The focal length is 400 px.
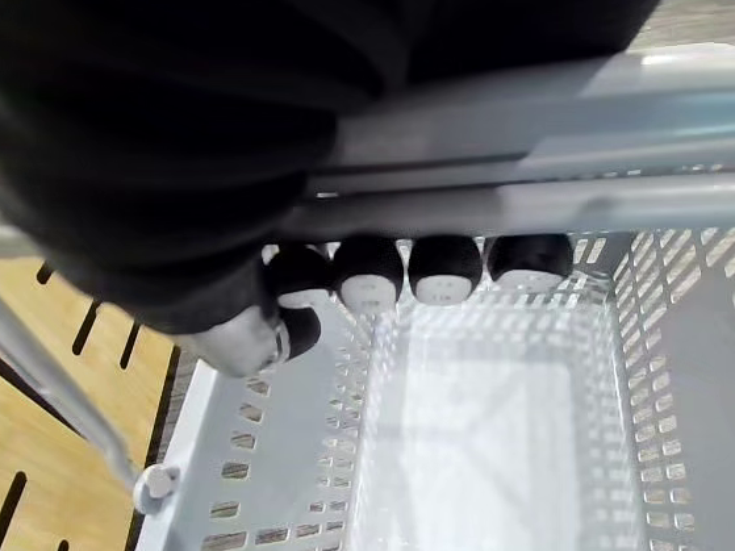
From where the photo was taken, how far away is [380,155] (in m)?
0.07

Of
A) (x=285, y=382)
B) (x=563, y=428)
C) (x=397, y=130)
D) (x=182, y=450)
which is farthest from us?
(x=563, y=428)

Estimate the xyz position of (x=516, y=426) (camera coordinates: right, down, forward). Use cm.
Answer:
(12.0, 12.2, 31.2)

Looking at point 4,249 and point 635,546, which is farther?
point 635,546

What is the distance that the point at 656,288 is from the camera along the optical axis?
0.863 ft

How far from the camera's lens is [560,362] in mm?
328

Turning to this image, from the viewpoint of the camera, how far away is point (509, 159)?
0.235 ft

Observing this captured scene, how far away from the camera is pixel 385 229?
0.08 m

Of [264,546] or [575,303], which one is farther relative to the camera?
[575,303]

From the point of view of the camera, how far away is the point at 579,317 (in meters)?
0.34

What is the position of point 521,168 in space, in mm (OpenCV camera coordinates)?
(28, -19, 73)

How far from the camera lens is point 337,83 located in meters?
0.06

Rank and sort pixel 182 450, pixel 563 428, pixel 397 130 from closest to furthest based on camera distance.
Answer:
pixel 397 130, pixel 182 450, pixel 563 428

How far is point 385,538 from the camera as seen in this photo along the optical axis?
288mm

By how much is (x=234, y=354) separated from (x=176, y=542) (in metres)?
0.11

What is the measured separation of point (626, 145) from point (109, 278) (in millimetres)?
86

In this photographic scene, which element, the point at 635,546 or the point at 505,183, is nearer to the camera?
the point at 505,183

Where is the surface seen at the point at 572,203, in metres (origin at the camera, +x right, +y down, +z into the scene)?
(0.038, -0.013, 0.074)

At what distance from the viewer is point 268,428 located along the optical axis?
0.20 meters

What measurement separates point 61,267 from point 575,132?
0.276 ft

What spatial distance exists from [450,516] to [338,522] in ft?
0.28

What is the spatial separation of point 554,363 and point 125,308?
0.34m
